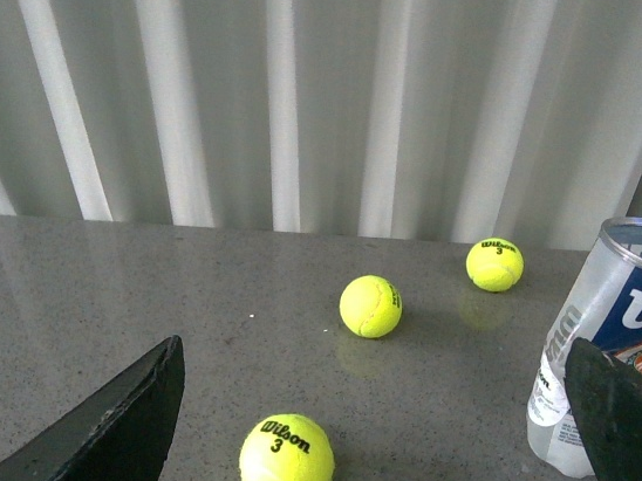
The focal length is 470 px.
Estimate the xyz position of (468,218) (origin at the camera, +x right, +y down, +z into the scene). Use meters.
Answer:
(0.218, -0.033, 0.691)

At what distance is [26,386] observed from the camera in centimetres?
43.0

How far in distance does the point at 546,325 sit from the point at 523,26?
1.167ft

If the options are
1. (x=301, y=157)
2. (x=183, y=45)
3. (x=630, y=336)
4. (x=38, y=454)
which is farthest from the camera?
(x=301, y=157)

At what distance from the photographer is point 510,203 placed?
2.198 ft

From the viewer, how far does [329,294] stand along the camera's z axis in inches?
22.85

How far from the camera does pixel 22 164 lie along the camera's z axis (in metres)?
0.719

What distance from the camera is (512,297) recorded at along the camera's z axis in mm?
592

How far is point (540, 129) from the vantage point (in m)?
0.621

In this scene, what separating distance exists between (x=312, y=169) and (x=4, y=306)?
41.3 centimetres

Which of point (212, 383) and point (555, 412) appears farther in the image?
point (212, 383)

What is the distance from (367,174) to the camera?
66.7 cm

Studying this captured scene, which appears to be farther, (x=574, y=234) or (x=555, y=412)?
(x=574, y=234)

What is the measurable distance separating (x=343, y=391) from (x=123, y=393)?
386 millimetres

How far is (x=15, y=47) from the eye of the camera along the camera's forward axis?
617mm

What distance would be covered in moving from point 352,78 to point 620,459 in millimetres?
581

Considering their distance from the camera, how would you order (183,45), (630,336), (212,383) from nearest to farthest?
(630,336) → (212,383) → (183,45)

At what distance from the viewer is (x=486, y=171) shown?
648 mm

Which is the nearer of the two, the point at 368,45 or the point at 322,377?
the point at 322,377

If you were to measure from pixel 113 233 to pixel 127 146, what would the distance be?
0.422ft

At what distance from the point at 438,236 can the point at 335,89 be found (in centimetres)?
27.4

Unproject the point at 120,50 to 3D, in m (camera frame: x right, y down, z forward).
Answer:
(-0.262, -0.248, 0.620)

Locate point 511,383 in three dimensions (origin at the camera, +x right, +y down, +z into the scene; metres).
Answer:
(0.191, 0.143, 0.459)
